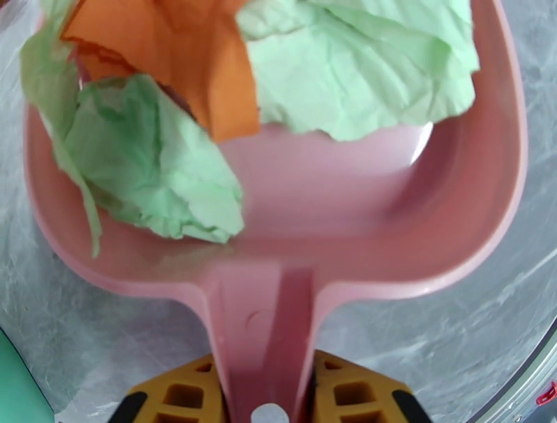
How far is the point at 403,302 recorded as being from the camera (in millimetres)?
100

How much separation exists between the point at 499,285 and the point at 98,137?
0.534 ft

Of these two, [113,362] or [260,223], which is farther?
[113,362]

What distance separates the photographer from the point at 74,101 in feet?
0.225

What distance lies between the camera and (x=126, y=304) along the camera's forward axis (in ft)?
0.356

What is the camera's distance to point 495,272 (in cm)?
9.4

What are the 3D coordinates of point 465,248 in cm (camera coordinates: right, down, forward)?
(4.6, 0.7, 5.7)

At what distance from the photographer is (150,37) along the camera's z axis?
0.205 ft

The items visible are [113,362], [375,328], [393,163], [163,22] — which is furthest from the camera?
[113,362]

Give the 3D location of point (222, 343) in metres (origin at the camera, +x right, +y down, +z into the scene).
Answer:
(-0.011, 0.030, 0.064)

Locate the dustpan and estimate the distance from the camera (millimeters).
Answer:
[334, 202], 88 millimeters

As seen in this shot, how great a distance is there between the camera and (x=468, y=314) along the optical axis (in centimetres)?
10.2

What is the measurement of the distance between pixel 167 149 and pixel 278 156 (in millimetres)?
32

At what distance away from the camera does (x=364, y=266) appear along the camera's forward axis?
6.4 centimetres

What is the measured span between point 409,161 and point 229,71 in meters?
0.059

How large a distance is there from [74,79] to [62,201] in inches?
1.52

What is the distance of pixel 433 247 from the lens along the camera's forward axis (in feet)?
0.214

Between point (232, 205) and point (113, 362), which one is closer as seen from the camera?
point (232, 205)
